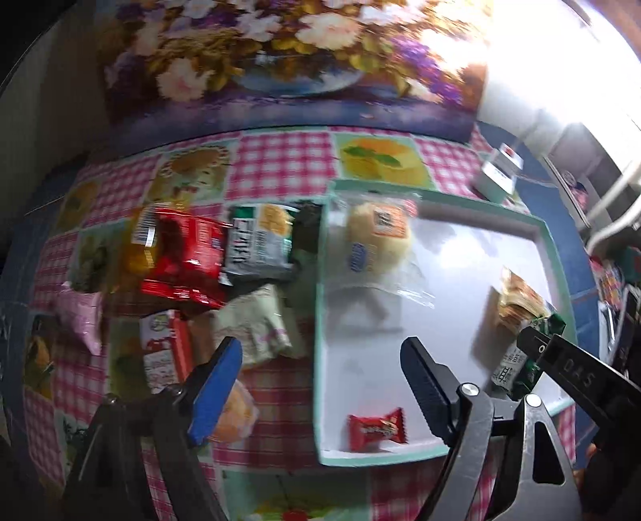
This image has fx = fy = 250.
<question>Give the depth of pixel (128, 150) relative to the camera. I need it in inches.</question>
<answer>About 11 inches.</answer>
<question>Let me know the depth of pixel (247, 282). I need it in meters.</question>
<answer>0.20 meters or so.</answer>
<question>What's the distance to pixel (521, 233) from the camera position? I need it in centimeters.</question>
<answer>Somewhere near 24 centimeters.</answer>
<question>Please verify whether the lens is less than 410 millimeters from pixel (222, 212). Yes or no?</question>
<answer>yes</answer>
